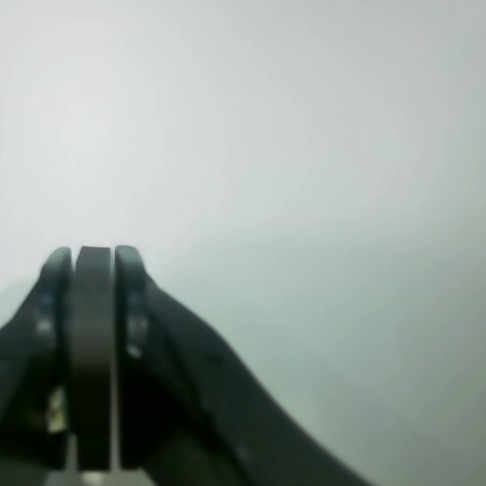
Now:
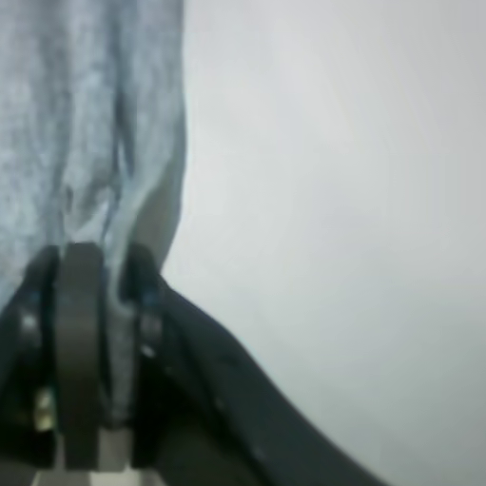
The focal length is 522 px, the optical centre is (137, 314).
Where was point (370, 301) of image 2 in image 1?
[91, 188]
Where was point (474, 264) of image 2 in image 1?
[165, 150]
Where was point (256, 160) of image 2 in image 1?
out of view
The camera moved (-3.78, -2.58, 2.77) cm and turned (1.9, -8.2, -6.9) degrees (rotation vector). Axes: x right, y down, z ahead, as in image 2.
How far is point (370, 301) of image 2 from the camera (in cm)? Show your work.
Same point in image 1: (91, 188)
Lens distortion: small
Without the rotation = (91, 188) rotated by (-1.9, 8.2, 6.9) degrees = (180, 206)
Shift in x = 180 − 370 = -190 px
Pixels from centre = 180 − 137 = 43 px
Depth = (focal length × move right − pixels from centre × move ahead) ÷ shift = (522 × (-3.78) − 43 × 2.77) ÷ (-190) = (-1973.16 − 119.11) ÷ (-190) = -2092.27 ÷ (-190) = 11.0 cm
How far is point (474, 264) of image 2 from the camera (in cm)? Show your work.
Same point in image 1: (165, 150)
Lens distortion: small
Without the rotation = (165, 150) rotated by (-1.9, 8.2, 6.9) degrees = (259, 175)
Shift in x = 259 − 474 = -215 px
Pixels from centre = 259 − 137 = 122 px
Depth = (focal length × move right − pixels from centre × move ahead) ÷ shift = (522 × (-3.78) − 122 × 2.77) ÷ (-215) = (-1973.16 − 337.94) ÷ (-215) = -2311.1 ÷ (-215) = 10.7 cm
